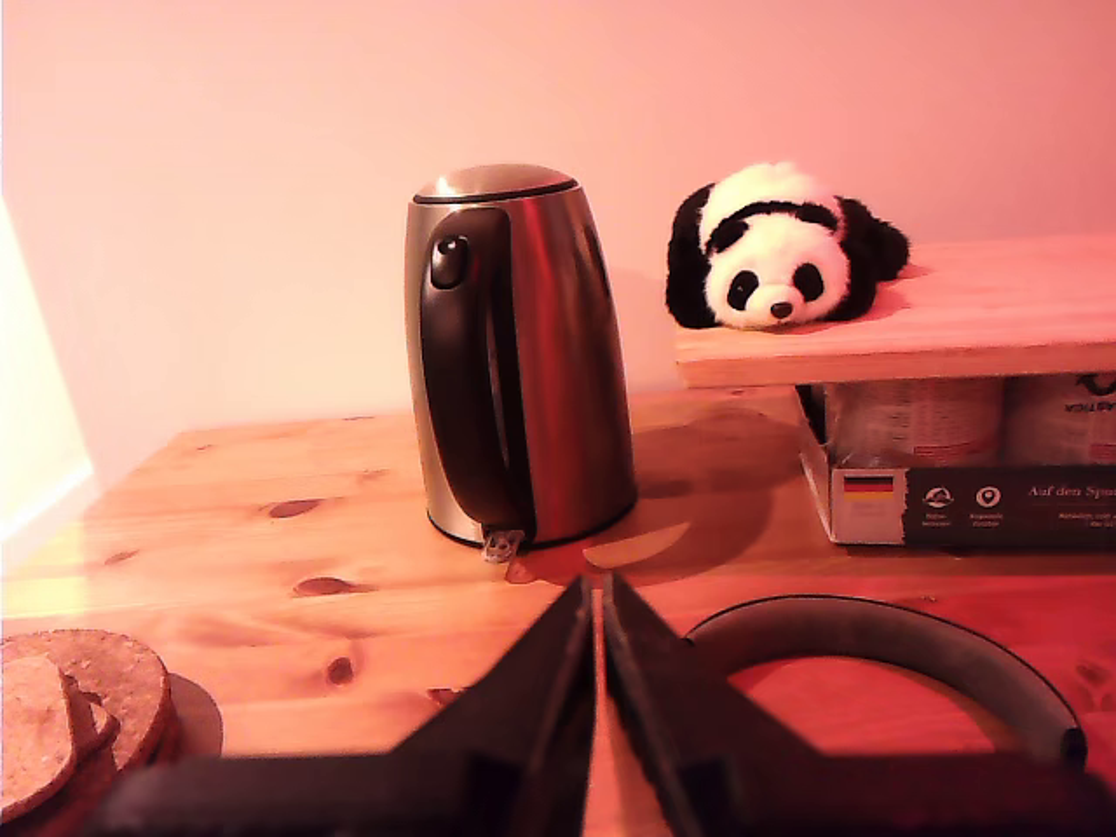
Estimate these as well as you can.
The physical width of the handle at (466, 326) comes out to 5 cm.
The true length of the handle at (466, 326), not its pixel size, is 18 cm.
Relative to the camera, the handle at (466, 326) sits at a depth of 40 cm.
